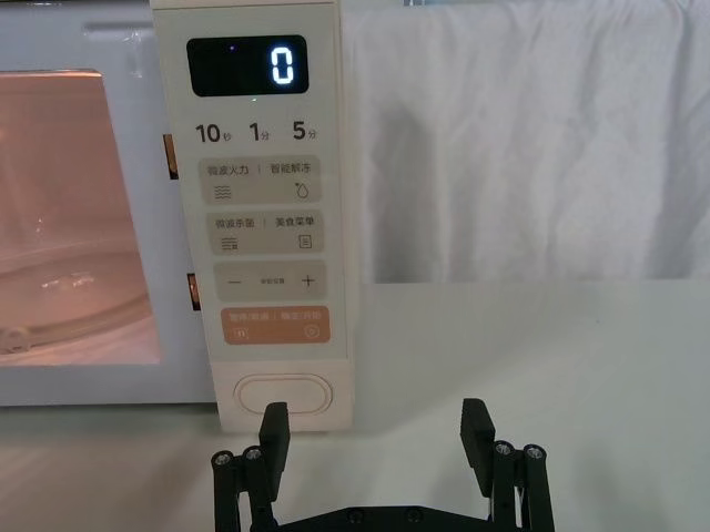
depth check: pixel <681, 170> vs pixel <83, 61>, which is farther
pixel <681, 170>
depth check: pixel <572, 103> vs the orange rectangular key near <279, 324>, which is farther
pixel <572, 103>
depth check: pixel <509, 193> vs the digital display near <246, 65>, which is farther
pixel <509, 193>
